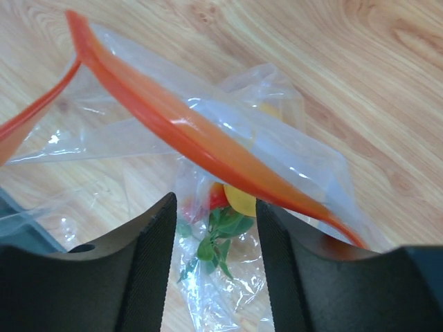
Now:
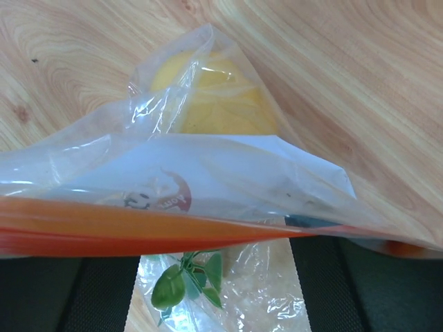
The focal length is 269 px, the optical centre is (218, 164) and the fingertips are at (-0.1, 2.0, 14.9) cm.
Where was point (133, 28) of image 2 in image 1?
[162, 35]
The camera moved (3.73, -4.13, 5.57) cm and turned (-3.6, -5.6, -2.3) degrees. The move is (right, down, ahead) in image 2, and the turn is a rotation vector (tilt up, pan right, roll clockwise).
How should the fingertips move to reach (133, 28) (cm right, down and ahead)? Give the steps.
In image 1: (162, 35)
Lens distortion: small
With the camera's turn undone = (162, 35) rotated by (3.6, 5.6, 2.3) degrees = (193, 14)
Parallax in x = 193 − 133 = 60 px
Pixels from centre = 193 − 218 = -25 px
Depth = (focal length × move right − pixels from centre × move ahead) / parallax = (269 × 3.73 − (-25) × 5.57) / 60 = (1003.37 − (-139.25)) / 60 = 1142.62 / 60 = 19.0 cm
Right of the camera = (x − centre x) × depth / focal length = (133 − 218) × 19.0 / 269 = -6.0 cm
Down from the camera = (y − centre y) × depth / focal length = (28 − 164) × 19.0 / 269 = -9.6 cm
From the fingertips = (right, down, depth) − fingertips = (-6.0, -9.6, 19.0) − (-0.1, 2.0, 14.9) = (-5.9, -11.6, 4.1) cm
Would closing now pinch that exact spot? no
